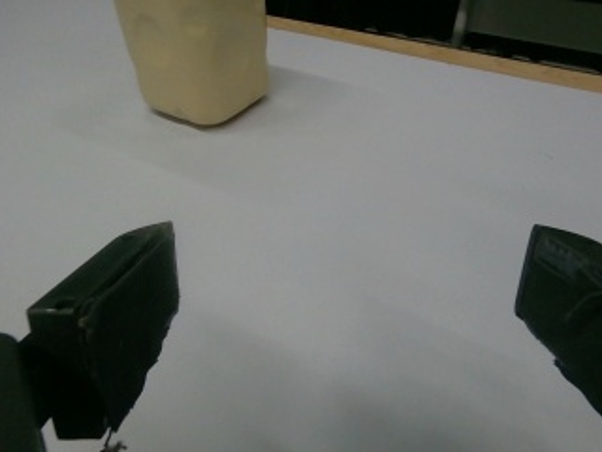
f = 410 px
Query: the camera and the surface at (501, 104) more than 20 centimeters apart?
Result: yep
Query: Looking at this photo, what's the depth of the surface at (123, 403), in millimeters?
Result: Close to 70 millimeters.
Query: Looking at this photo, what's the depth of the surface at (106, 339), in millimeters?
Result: The camera is 65 millimeters from the surface at (106, 339).
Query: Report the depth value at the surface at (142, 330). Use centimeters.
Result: The depth is 7.6 centimeters.
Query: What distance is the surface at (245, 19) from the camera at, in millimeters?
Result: Maybe 279 millimeters.
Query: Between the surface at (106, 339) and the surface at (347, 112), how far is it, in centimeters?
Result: Roughly 29.0 centimeters.
